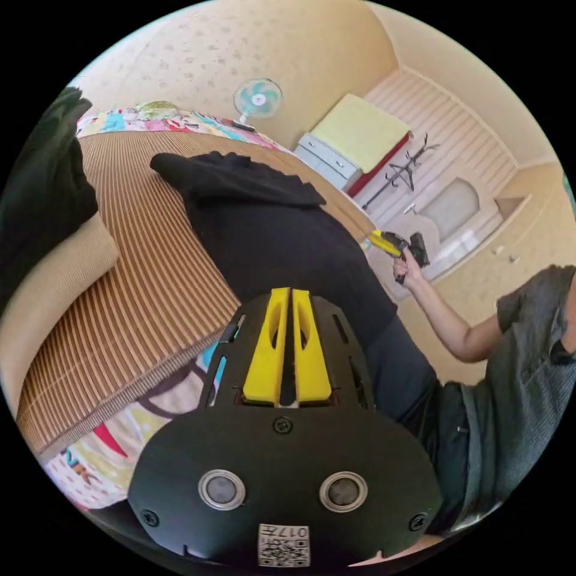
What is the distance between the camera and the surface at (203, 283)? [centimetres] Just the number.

20.3

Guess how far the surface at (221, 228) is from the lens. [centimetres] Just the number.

27.1

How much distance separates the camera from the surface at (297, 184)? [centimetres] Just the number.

54.5

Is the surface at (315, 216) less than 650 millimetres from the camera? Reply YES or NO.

YES.

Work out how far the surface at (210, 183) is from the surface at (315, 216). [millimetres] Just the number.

328

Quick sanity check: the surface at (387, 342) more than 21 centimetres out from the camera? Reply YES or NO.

YES.

